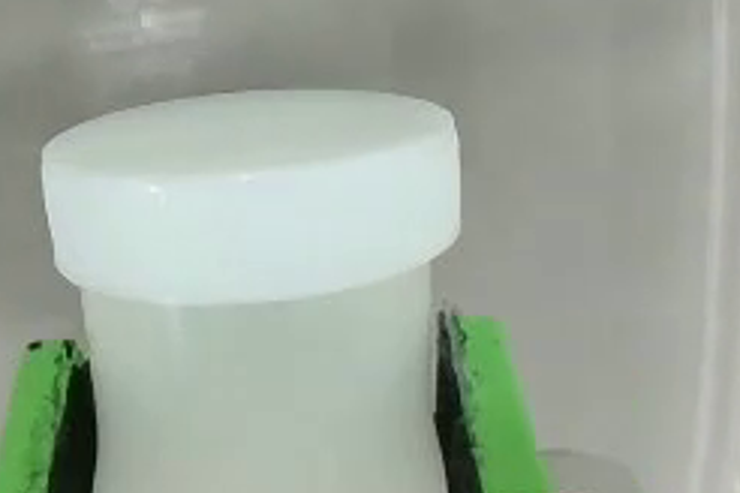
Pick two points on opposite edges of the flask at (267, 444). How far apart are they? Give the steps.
Real span ≈ 4.2 cm
Opposite edges: (99, 450), (433, 440)
Span in the image = √((433 − 99)² + (450 − 440)²) = 334 px
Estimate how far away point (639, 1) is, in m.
0.161
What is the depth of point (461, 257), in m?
0.177
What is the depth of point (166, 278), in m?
0.122
